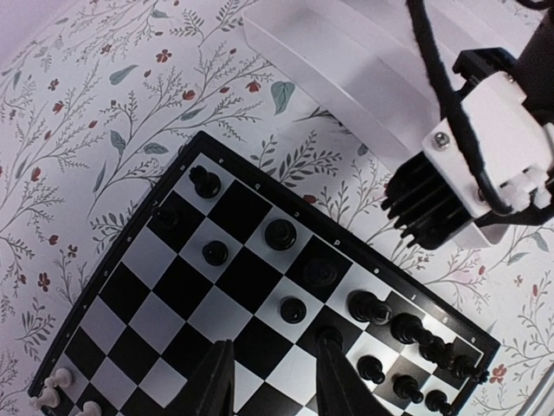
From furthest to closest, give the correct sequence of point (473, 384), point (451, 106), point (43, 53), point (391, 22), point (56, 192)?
point (43, 53) > point (391, 22) > point (56, 192) > point (473, 384) > point (451, 106)

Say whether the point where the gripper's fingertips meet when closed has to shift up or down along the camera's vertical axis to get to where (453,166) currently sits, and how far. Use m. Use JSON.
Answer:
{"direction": "up", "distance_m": 0.065}

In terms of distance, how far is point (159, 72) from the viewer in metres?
0.241

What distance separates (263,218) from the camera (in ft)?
0.621

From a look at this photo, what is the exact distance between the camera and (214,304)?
17.7cm

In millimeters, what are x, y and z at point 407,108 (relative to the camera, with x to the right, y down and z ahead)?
(111, -79, 222)

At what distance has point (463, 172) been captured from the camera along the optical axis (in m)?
0.089

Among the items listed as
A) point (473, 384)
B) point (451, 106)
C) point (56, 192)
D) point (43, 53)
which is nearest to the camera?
point (451, 106)

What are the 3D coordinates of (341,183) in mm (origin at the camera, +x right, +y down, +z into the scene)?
(49, -15, 210)

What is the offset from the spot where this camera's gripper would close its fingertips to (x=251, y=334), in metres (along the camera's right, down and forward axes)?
(-0.015, 0.030, 0.078)

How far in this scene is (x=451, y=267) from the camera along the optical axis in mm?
192

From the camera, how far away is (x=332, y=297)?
0.576 feet

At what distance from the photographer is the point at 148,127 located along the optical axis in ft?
0.746

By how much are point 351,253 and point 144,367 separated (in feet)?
0.526

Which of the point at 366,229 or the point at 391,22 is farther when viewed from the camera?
the point at 391,22

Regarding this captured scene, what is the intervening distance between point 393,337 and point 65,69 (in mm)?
404

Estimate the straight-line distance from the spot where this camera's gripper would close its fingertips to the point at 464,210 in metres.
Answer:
0.084

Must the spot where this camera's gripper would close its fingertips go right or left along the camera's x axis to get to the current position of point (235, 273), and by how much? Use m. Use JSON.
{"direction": "left", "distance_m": 0.025}

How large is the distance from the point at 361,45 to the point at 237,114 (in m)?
0.134

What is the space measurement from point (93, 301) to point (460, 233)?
10.59 inches

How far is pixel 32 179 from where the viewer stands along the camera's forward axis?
0.223 meters

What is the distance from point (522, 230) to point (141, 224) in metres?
0.309

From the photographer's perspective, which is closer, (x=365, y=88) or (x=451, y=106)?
(x=451, y=106)

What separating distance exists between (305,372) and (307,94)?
0.671ft

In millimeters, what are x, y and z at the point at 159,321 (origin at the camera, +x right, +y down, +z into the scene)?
(-76, 78, 176)

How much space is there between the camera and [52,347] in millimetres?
173

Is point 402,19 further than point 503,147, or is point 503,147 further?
point 402,19
